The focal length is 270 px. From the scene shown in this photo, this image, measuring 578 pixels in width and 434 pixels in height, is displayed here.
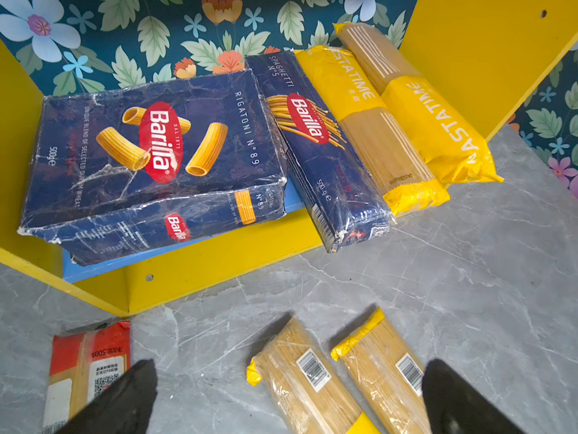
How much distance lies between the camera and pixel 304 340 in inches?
13.38

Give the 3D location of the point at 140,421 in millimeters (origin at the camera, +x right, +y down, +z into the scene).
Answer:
(-45, 58, 83)

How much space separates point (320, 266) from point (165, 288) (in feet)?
0.729

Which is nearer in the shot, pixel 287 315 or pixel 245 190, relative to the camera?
pixel 245 190

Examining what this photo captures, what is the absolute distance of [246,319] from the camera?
1.236ft

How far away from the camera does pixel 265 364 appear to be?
0.320 metres

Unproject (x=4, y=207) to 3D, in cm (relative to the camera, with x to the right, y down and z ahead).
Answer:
(-21.1, -0.7, 20.5)

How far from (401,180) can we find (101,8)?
1.491 feet

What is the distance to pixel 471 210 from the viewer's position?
47.9 cm

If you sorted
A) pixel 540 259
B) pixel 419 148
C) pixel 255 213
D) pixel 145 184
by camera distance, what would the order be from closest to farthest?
1. pixel 145 184
2. pixel 255 213
3. pixel 419 148
4. pixel 540 259

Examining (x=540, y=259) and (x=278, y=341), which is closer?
(x=278, y=341)

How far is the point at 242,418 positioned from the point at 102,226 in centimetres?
26.0

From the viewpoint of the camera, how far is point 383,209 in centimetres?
25.2

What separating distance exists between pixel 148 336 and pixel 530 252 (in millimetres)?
593

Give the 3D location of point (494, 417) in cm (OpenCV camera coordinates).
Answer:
(5.0, 4.5, 6.5)

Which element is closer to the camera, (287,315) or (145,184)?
(145,184)

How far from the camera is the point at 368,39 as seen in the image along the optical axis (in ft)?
1.277

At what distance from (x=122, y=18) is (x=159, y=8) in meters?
0.054

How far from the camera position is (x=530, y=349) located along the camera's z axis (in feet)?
1.223

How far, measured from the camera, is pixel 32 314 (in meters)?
0.368

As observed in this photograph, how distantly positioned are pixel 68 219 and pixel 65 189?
0.107 ft

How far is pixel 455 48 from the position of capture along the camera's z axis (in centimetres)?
35.3

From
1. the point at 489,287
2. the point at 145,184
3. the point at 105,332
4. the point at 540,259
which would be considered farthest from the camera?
the point at 540,259
